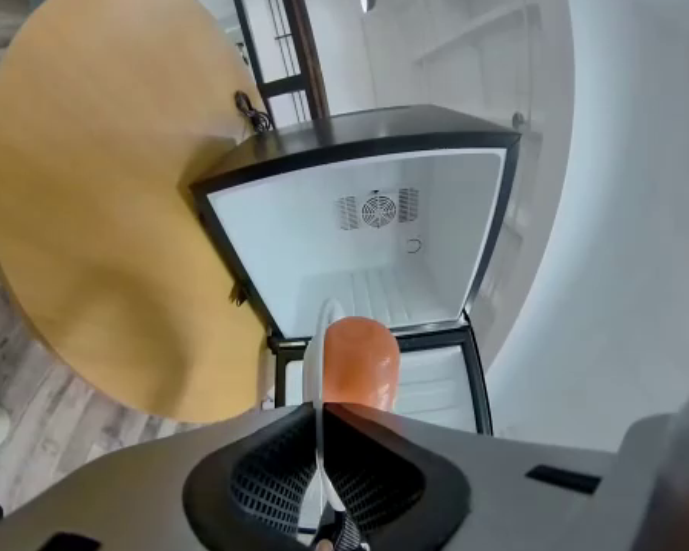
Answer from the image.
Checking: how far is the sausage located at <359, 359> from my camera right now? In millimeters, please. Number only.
124
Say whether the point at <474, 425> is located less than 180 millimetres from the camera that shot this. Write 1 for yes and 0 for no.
0
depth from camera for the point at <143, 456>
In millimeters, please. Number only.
45
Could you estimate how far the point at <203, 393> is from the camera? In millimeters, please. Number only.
266
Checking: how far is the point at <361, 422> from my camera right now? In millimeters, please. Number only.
84
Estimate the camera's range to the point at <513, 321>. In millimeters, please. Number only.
1664
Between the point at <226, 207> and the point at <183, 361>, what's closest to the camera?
point at <183, 361>
